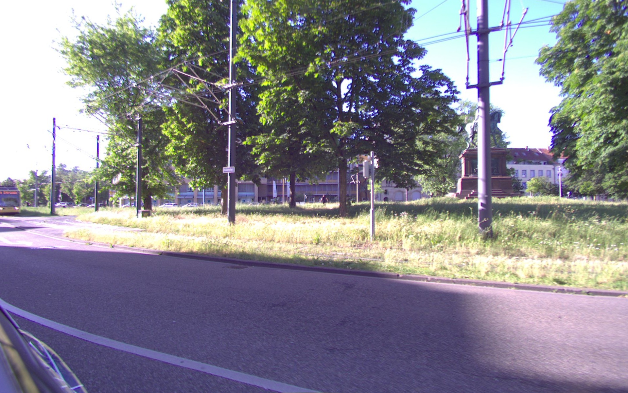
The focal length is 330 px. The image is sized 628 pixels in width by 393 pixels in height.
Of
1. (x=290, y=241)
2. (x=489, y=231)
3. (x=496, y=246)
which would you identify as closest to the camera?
(x=496, y=246)

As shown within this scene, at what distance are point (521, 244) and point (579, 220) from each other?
3.49m

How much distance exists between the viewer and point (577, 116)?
1954 cm

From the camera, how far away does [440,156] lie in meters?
14.1

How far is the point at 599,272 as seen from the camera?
6216mm

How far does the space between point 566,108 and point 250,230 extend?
20452 millimetres

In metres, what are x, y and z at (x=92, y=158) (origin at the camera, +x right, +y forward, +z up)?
(-17.96, 27.04, 2.96)

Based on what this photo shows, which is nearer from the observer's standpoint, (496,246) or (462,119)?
(496,246)

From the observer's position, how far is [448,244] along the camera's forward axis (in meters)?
10.3

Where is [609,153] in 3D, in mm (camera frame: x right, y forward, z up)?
(15239, 16574, 2053)

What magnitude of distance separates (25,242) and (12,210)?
33.7m

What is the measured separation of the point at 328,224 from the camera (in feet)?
44.4

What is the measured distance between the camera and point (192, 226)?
653 inches

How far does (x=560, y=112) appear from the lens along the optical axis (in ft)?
66.3

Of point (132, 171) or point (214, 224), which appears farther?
point (132, 171)

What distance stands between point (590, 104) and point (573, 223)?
10669 millimetres

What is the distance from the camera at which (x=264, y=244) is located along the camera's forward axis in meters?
11.2

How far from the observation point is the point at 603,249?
9.00 meters

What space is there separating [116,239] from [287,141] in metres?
8.53

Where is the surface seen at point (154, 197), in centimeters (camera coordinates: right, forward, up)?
(-1265, 2663, -20)

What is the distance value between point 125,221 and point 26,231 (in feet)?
16.3

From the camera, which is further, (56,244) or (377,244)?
(56,244)

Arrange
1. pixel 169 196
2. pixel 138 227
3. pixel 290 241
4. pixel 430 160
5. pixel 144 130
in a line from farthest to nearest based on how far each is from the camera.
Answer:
1. pixel 169 196
2. pixel 144 130
3. pixel 138 227
4. pixel 430 160
5. pixel 290 241
